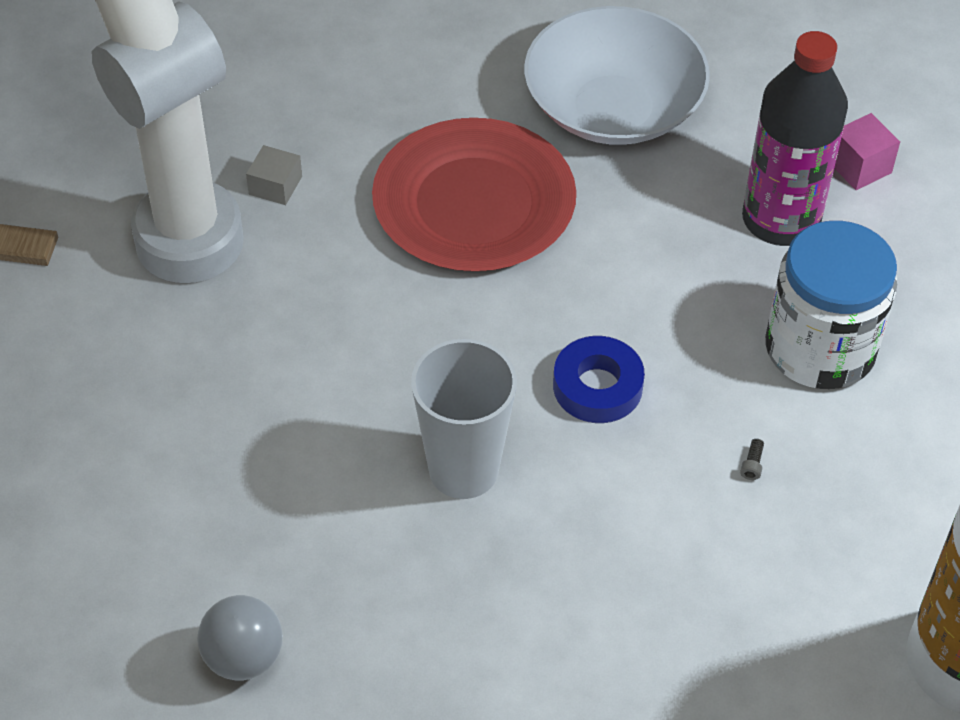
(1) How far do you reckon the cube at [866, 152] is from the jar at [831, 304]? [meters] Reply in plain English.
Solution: The Euclidean distance from the cube at [866, 152] to the jar at [831, 304] measures 0.2 meters.
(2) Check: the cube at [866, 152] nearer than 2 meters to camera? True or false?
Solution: true
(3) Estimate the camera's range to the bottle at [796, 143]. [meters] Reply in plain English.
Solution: Seen from the camera, the bottle at [796, 143] lies at a depth of 1.4 meters.
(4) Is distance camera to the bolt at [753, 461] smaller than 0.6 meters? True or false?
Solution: false
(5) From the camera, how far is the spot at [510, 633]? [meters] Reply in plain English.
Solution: Looking through the camera, the spot at [510, 633] is about 1.3 meters away.
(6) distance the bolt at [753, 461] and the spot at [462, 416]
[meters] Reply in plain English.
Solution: The spot at [462, 416] lies at a distance from the bolt at [753, 461] of about 0.2 meters.
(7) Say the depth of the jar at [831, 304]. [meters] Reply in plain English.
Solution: The estimated depth of the jar at [831, 304] from the camera is 1.4 meters.
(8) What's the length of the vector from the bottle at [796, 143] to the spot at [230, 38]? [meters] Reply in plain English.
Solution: A straight line from the bottle at [796, 143] to the spot at [230, 38] would be 0.5 meters long.
